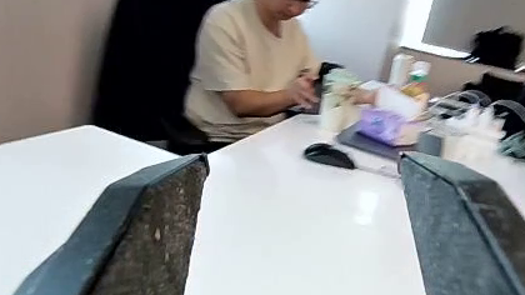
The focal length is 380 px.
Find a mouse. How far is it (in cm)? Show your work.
Position in the image: (321, 153)
Opposite edges: (305, 148), (353, 161)
Size in the image = √((353 - 305)² + (161 - 148)²) = 50 px
Real size ≈ 9.6 cm
Depth = focal length × real size / size in the image = 380 × 9.6 / 50 = 73.0 cm
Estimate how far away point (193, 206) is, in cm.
9.2
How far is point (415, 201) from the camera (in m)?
0.09
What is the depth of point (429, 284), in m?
0.08
